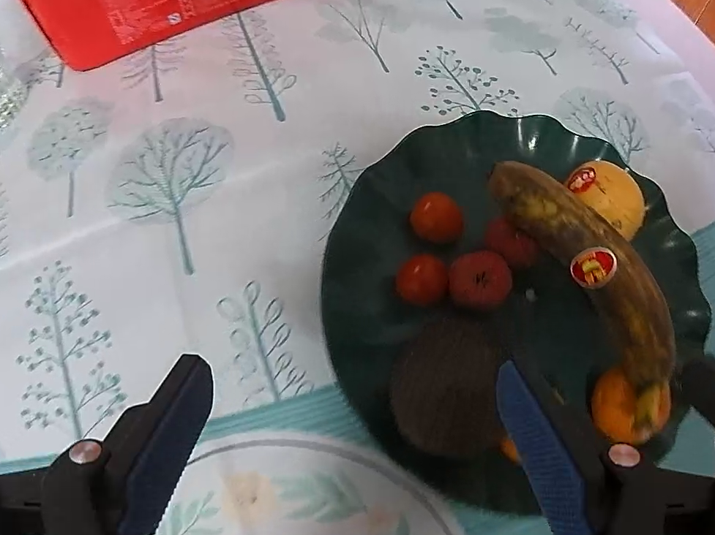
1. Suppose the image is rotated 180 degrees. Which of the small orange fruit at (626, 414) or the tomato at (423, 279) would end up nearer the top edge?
The small orange fruit.
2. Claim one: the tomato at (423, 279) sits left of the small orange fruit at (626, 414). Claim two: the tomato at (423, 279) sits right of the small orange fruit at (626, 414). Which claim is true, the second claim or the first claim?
The first claim.
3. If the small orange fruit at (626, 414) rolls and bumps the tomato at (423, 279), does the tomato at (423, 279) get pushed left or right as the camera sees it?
Left.
